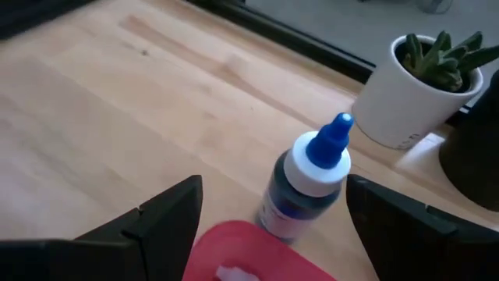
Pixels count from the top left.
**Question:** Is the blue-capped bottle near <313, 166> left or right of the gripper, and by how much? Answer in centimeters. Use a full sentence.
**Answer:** The TCP must translate sideways to align with the blue-capped bottle near <313, 166>, by 1.4cm right.

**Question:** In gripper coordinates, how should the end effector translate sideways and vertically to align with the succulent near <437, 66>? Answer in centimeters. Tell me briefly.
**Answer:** Go 11.9cm right and 4.3cm up.

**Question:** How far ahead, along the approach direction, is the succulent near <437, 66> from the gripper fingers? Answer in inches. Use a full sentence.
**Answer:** Measured along the approach axis, the fingertips are short of the succulent near <437, 66> by 3.5in.

